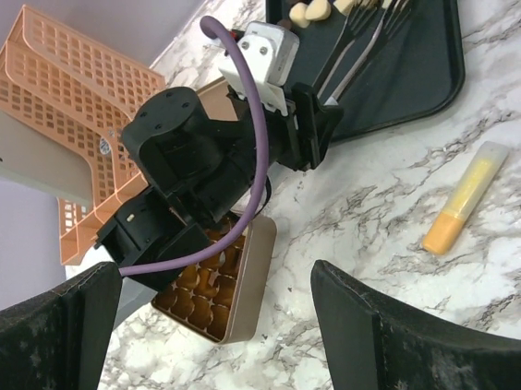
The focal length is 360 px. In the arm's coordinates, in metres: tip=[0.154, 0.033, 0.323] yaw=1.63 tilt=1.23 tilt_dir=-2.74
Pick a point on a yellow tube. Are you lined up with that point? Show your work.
Yellow tube: pixel (443, 232)
Going straight down, the gripper lands at: (434, 287)
Gap right in the image ≈ 0.019 m
Gap up in the image ≈ 0.053 m
Image right, in the arm's axes = (cos(yaw), sin(yaw)) = (cos(1.63), sin(1.63)) = (-0.059, 0.998)
Image up, in the arm's axes = (-sin(yaw), cos(yaw)) = (-0.998, -0.059)
Move = gap right · image right + gap up · image up = 0.019 · (-0.059, 0.998) + 0.053 · (-0.998, -0.059) = (-0.054, 0.016) m
Target = tip + move = (0.154, 0.033) + (-0.054, 0.016) = (0.100, 0.049) m
Length of the move = √((-0.054)² + 0.016²) = 0.056 m
Lined up (within 0.02 m)? 0.056 ≥ 0.02, so no
